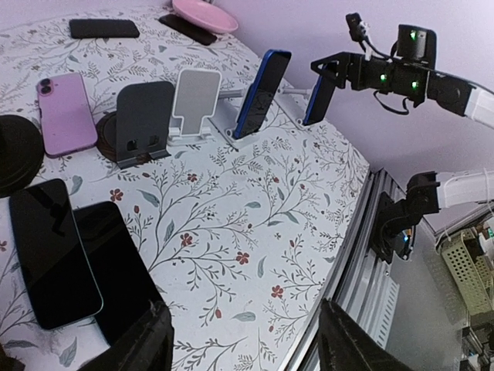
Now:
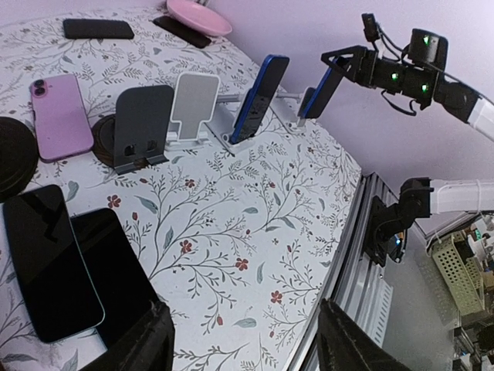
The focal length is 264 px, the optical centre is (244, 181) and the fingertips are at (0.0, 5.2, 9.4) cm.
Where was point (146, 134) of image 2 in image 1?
[148, 129]
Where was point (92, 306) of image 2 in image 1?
[91, 296]
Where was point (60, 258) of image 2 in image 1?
[65, 251]
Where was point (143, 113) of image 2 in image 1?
[144, 109]
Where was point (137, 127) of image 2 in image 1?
[138, 123]
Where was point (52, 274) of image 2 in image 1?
[55, 265]
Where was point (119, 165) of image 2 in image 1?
[121, 159]
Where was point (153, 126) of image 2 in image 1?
[155, 121]
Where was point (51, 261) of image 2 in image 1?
[54, 253]
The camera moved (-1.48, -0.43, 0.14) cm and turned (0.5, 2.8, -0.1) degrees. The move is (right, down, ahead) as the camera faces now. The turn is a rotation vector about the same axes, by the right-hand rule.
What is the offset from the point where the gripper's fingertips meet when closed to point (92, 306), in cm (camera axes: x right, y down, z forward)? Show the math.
Match in image 1: (91, 296)
Lens distortion: noticeable, but triangulation still works here
Without the rotation = (91, 296) rotated by (-0.5, -2.8, 0.1) degrees = (72, 302)
Parallax in x = 72 − 92 = -20 px
Pixels from centre = 72 − 244 = -172 px
Depth = (focal length × move right − pixels from centre × move ahead) ÷ parallax = (264 × (-1.48) − (-172) × 0.14) ÷ (-20) = (-390.72 − (-24.08)) ÷ (-20) = -366.64 ÷ (-20) = 18.3 cm
Right of the camera ≈ -13.0 cm
Down from the camera ≈ 10.6 cm
Offset = (right, down, depth) − fingertips = (-13.0, 10.6, 18.3) − (0.0, 5.2, 9.4) = (-13.0, 5.4, 8.9) cm
Between the fingers? no
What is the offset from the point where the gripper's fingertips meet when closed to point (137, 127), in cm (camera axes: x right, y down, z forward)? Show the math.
Match in image 1: (138, 123)
Lens distortion: too large to triangulate
Estimated depth ≈ 26.4 cm
Right of the camera ≈ -11.5 cm
Down from the camera ≈ -5.8 cm
Offset = (right, down, depth) − fingertips = (-11.5, -5.8, 26.4) − (0.0, 5.2, 9.4) = (-11.5, -11.0, 17.0) cm
Between the fingers? no
